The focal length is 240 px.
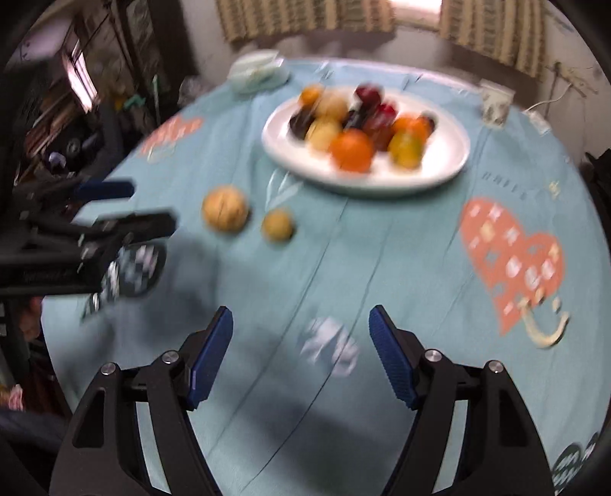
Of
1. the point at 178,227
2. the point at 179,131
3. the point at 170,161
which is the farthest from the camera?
the point at 179,131

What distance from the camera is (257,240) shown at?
0.212 m

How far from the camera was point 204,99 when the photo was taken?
17.80 inches

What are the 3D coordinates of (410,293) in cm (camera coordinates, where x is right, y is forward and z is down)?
(8.2, 16.4, 3.4)

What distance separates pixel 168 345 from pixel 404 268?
0.208 meters

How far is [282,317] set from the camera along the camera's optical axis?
0.560 feet

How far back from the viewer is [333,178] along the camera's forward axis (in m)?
0.191

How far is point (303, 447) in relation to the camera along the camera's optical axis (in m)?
0.116

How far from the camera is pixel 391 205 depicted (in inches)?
8.20

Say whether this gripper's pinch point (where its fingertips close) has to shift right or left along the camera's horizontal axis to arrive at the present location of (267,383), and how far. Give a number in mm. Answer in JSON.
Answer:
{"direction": "left", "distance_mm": 26}

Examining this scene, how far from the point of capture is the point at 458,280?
0.162 meters

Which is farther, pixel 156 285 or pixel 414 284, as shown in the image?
pixel 156 285

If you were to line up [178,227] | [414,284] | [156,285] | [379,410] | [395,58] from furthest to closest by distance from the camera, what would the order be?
[395,58] > [178,227] > [156,285] > [414,284] > [379,410]

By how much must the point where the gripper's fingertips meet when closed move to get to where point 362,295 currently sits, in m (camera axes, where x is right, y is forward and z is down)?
(0.044, 0.041, -0.002)

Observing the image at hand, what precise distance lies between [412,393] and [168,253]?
0.238 metres

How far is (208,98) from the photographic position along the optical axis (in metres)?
0.448

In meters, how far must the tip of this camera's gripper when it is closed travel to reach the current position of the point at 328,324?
0.042

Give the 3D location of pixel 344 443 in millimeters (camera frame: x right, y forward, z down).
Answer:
(28, 114, 128)

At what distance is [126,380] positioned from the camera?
0.198ft

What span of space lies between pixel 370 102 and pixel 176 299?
325mm

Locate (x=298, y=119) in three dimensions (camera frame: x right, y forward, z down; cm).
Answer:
(-0.5, 25.5, -15.8)

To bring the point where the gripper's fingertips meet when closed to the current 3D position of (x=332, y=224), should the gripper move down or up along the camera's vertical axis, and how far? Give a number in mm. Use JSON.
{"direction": "up", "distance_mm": 58}

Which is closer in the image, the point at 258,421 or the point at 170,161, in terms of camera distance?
the point at 258,421

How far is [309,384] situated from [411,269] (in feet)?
0.383

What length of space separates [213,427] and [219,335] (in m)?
0.101

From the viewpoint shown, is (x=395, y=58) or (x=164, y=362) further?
(x=395, y=58)

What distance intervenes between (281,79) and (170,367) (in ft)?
1.733
